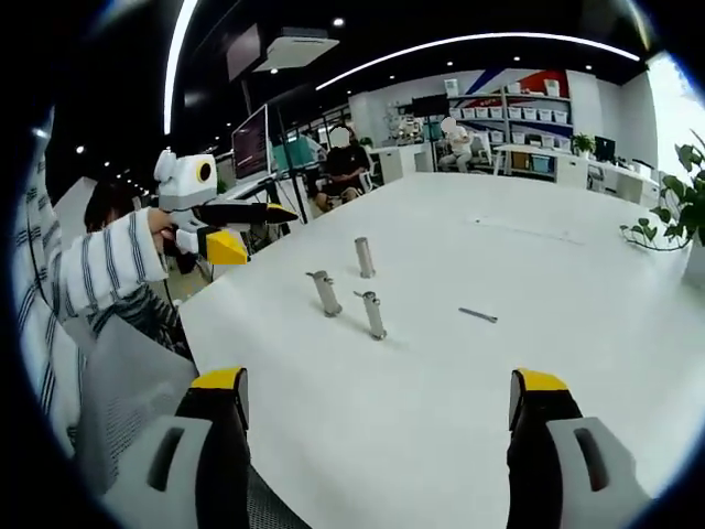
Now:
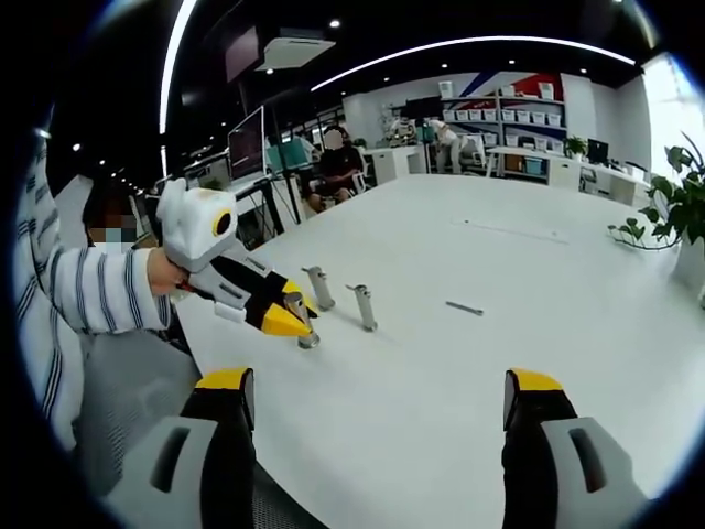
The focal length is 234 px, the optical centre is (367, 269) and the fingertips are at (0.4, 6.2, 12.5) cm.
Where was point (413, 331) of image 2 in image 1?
[424, 338]
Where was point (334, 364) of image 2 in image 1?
[340, 372]
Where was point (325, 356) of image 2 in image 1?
[331, 364]
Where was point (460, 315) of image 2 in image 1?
[472, 321]
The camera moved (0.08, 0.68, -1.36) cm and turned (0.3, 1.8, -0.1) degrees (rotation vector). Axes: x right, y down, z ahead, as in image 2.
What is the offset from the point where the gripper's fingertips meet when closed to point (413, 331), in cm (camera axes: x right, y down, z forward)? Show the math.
Same point in image 1: (424, 338)
Lens distortion: small
Corrected for the turn = (424, 338) rotated by (-0.3, -1.8, 0.1) degrees = (416, 339)
Disparity in y = 339 − 331 = 8 px, too small to triangulate
Depth by eye ≈ 27.4 cm
Right of the camera ≈ 5.6 cm
Down from the camera ≈ 7.5 cm
Offset = (right, down, depth) − fingertips = (5.6, 7.5, 27.4) − (0.4, 6.2, 12.5) = (5.2, 1.3, 14.9) cm
Between the fingers? no
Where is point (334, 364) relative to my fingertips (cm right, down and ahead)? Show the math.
Same point in image 1: (340, 372)
Lens distortion: too large to triangulate
Depth by eye ≈ 25.1 cm
Right of the camera ≈ -3.8 cm
Down from the camera ≈ 10.9 cm
Offset = (right, down, depth) − fingertips = (-3.8, 10.9, 25.1) − (0.4, 6.2, 12.5) = (-4.2, 4.7, 12.6) cm
Between the fingers? no
